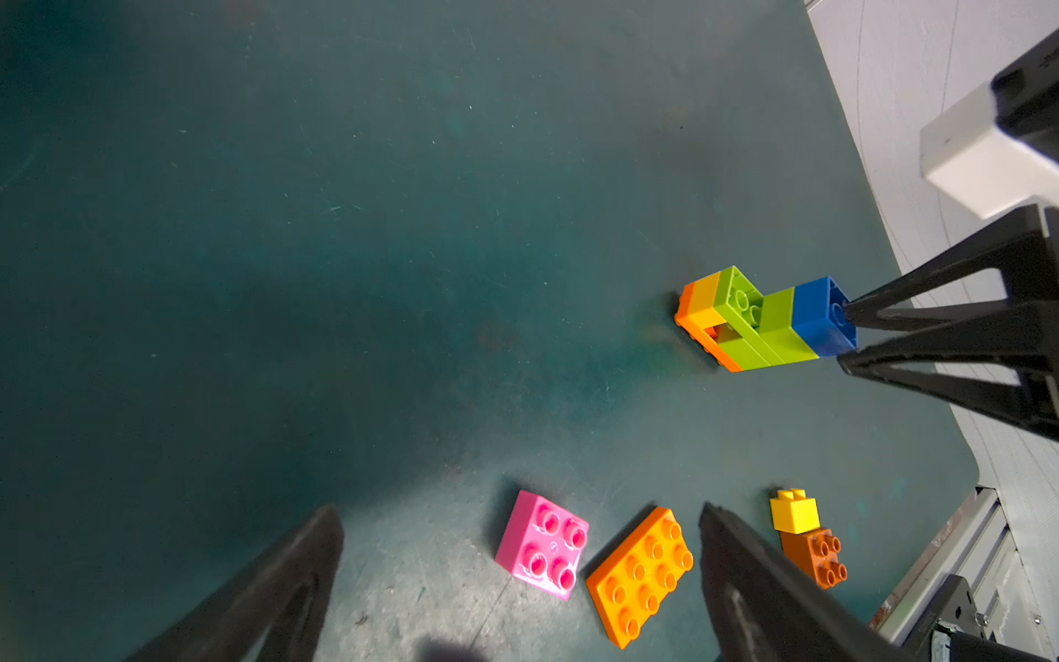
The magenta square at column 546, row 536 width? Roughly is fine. It's about 4 centimetres across.
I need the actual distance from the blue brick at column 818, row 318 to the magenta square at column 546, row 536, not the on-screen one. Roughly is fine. I get 18 centimetres.
